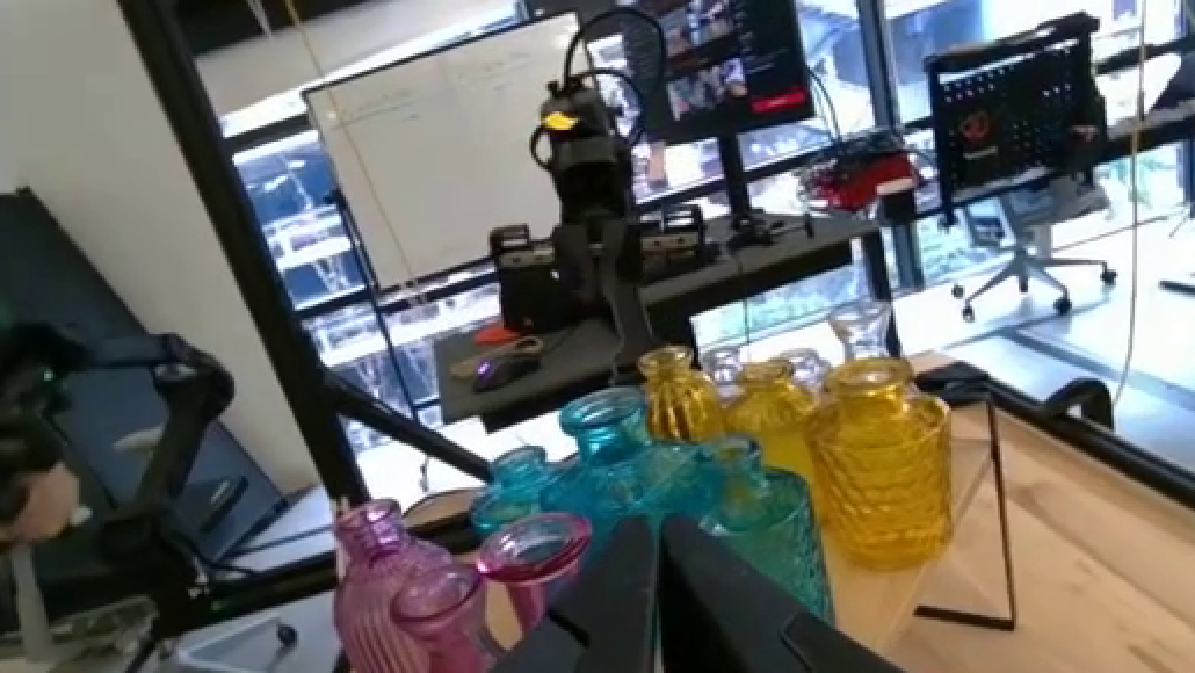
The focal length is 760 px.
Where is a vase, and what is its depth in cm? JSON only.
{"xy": [880, 425], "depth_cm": 38.2}
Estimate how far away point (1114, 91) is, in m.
2.471
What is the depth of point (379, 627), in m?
0.307
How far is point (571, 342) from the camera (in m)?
1.399
